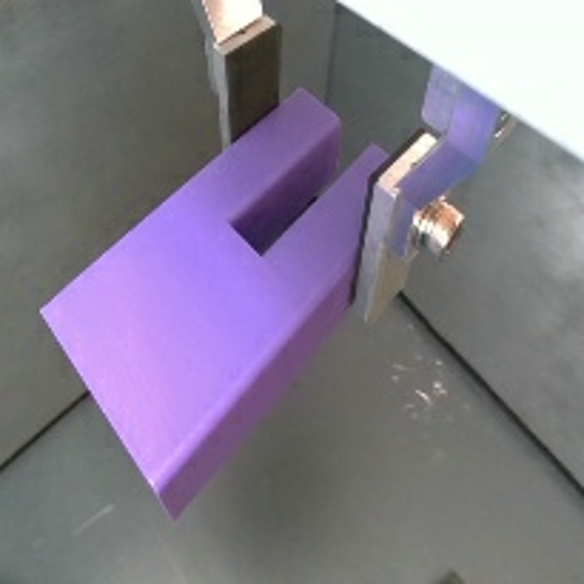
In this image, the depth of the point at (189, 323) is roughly 12 cm.
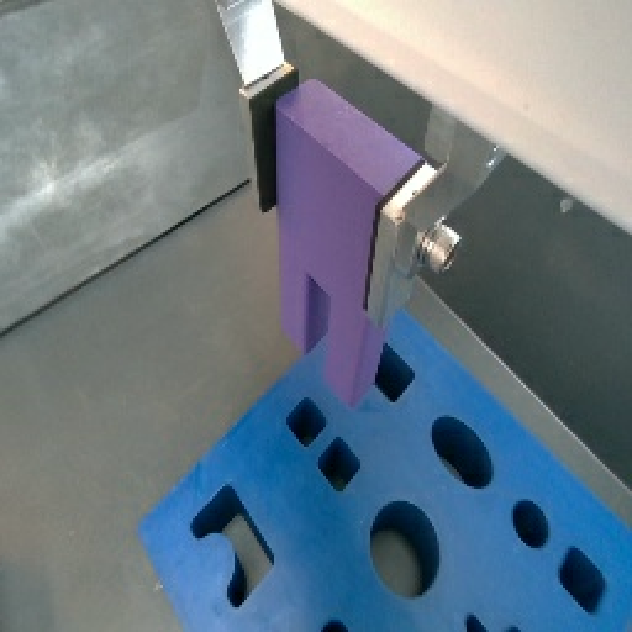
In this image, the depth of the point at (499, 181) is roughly 32 cm.
